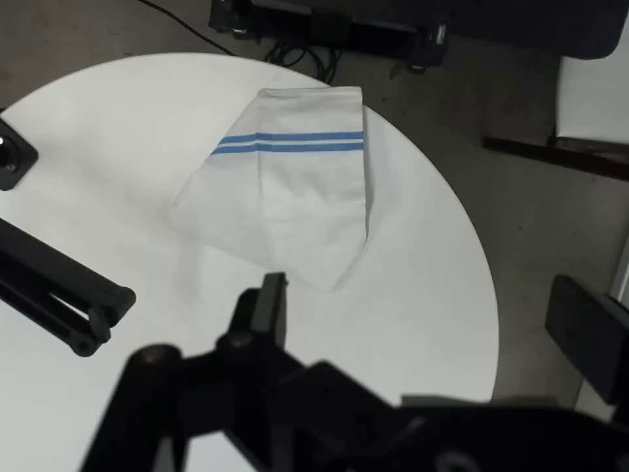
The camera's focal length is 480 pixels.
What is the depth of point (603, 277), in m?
1.46
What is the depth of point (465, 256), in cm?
68.0
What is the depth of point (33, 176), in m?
0.69
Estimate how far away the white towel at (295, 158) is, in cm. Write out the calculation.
Real size ≈ 25.4 cm
Opposite edges: (253, 262), (325, 88)
Size in pixels = √((325 − 253)² + (262 − 88)²) = 188 px
Distance = focal length × real size ÷ size in pixels = 480 × 25.4 ÷ 188 = 64.9 cm
